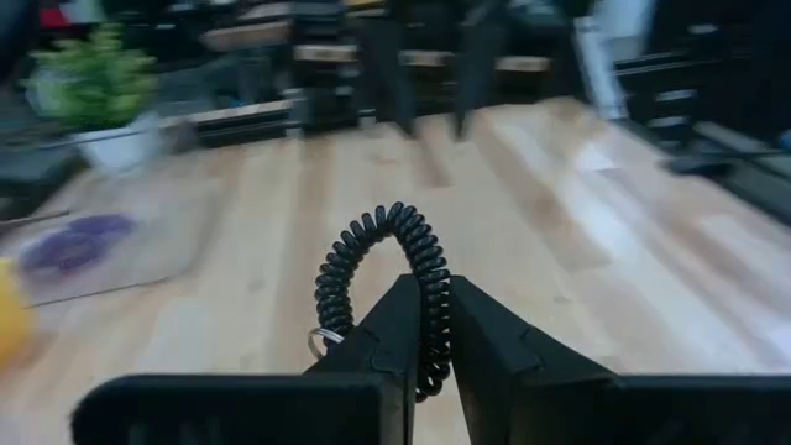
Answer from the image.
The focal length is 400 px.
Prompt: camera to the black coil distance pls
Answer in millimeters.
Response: 117mm.

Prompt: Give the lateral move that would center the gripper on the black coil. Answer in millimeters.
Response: 9mm left.

